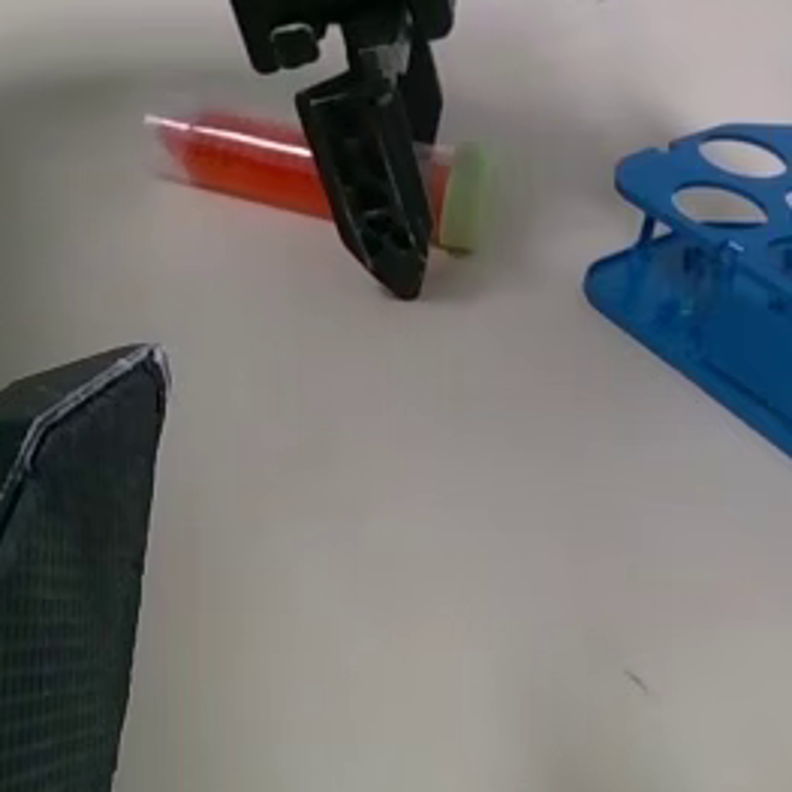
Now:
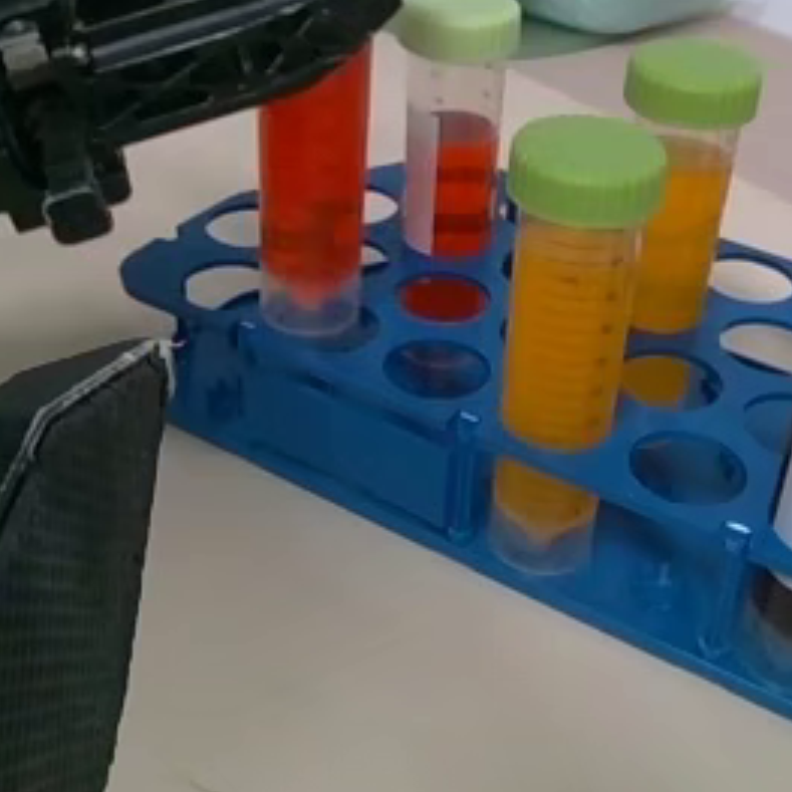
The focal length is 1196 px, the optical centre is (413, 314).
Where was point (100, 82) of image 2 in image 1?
moved
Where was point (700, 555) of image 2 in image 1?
out of view
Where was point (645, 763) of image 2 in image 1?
out of view
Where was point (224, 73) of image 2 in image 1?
moved
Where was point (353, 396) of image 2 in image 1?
out of view
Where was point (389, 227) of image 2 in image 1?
out of view
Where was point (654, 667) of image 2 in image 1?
out of view
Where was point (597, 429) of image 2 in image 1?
out of view
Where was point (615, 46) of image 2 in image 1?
out of view
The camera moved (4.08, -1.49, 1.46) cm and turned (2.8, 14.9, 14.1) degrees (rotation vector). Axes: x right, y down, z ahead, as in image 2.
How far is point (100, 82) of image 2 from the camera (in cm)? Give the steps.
Match in image 1: it moved, so can't triangulate
Depth ~ 24.1 cm
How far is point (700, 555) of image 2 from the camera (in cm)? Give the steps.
Match in image 1: out of view, so can't triangulate
Depth ~ 27.8 cm
